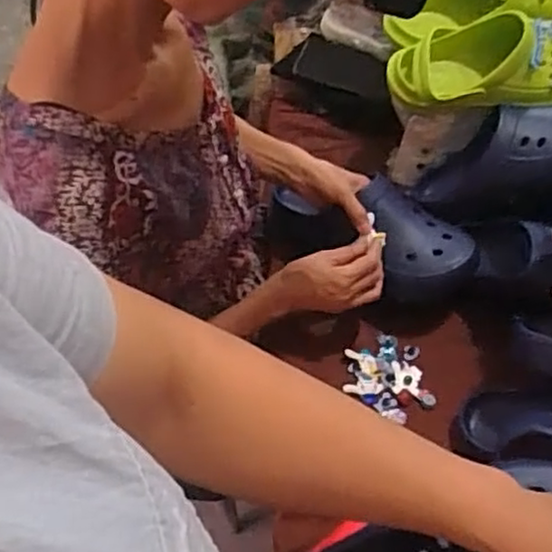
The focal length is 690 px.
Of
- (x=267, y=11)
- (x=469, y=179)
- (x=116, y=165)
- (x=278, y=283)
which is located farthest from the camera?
(x=267, y=11)

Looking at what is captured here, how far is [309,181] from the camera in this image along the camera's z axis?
84.4 centimetres

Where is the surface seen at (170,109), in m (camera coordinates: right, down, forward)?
(-0.099, -0.156, 0.656)

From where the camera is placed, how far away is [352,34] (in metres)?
1.107

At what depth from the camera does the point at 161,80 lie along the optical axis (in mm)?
642

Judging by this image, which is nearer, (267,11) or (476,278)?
(476,278)

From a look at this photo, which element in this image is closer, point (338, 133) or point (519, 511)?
point (519, 511)

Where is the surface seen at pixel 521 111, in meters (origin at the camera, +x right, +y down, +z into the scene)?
(0.307, -0.205, 0.882)

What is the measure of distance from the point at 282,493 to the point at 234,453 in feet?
0.130

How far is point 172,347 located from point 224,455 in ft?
0.224

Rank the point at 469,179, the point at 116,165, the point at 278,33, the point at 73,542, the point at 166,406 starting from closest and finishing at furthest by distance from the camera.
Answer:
1. the point at 73,542
2. the point at 166,406
3. the point at 116,165
4. the point at 469,179
5. the point at 278,33

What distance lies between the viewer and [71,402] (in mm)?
243

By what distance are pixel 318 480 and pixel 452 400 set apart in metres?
0.551

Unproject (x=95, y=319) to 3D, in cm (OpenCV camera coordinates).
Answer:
(-7.7, 1.9, 29.2)

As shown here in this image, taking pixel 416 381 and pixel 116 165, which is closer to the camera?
pixel 116 165

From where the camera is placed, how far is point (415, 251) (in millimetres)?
844

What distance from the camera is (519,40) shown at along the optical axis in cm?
86.8

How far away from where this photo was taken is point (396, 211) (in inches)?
33.92

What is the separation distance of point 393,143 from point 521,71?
0.201 m

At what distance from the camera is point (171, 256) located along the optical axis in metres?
0.697

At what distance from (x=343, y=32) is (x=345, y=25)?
1.0cm

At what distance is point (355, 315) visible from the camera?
0.881m

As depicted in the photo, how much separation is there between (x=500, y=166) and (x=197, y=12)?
47.5 centimetres
